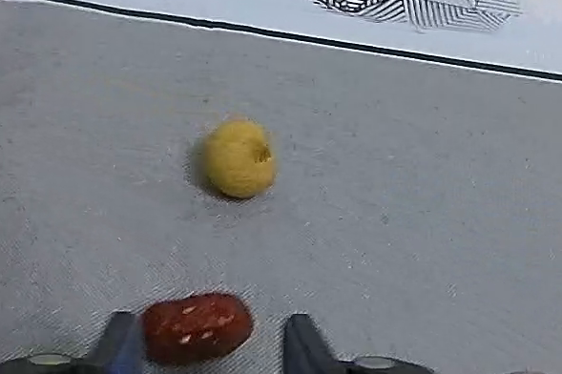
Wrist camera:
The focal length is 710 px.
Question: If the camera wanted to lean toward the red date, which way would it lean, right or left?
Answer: left

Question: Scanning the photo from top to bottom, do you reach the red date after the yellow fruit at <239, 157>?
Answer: yes

